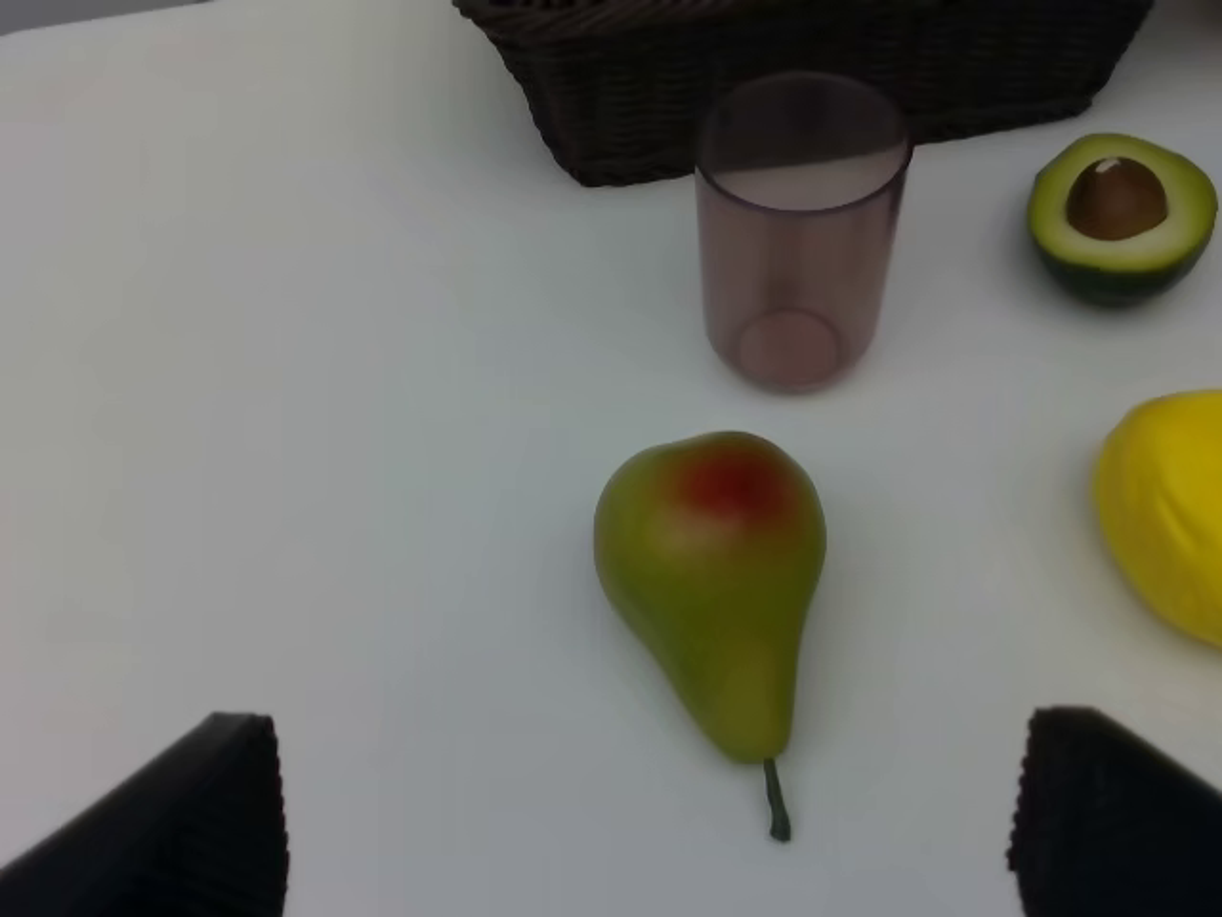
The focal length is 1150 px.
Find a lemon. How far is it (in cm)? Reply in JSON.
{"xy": [1159, 459], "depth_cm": 35.1}
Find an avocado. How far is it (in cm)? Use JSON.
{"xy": [1121, 211], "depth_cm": 41.6}
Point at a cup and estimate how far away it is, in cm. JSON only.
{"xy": [804, 157], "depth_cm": 39.2}
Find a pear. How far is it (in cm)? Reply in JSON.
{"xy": [711, 535], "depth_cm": 33.5}
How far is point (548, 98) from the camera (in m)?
0.453
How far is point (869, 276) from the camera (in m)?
0.388
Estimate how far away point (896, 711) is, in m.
0.361
